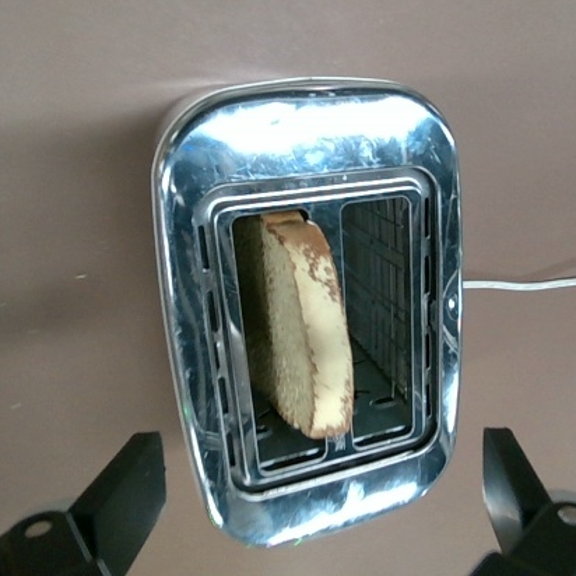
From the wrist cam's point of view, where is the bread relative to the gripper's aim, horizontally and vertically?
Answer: Go 0.017 metres left and 0.015 metres up.
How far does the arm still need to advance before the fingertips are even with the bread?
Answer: About 0.076 metres along the axis.
